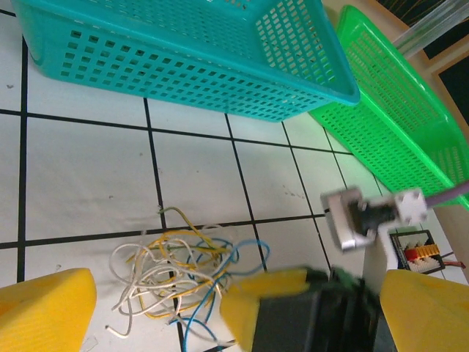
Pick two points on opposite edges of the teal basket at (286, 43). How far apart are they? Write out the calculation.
True size ≈ 32.6 cm
Edges: (34, 60), (346, 60)
Size in the image = 346 - 34 = 312 px
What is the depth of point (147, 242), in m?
0.235
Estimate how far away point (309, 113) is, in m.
0.458
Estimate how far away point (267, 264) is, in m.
0.294
